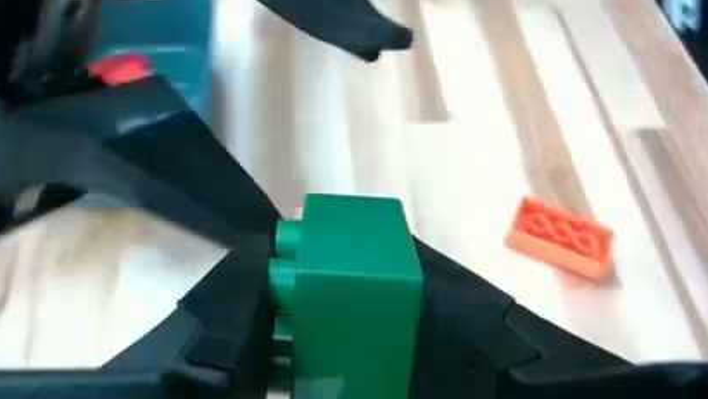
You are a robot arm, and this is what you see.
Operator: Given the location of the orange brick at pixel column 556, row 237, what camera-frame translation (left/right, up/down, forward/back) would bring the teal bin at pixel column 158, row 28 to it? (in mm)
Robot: Right by 302 millimetres, then down by 177 millimetres, then back by 139 millimetres.
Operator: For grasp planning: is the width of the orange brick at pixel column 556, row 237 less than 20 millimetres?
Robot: No.
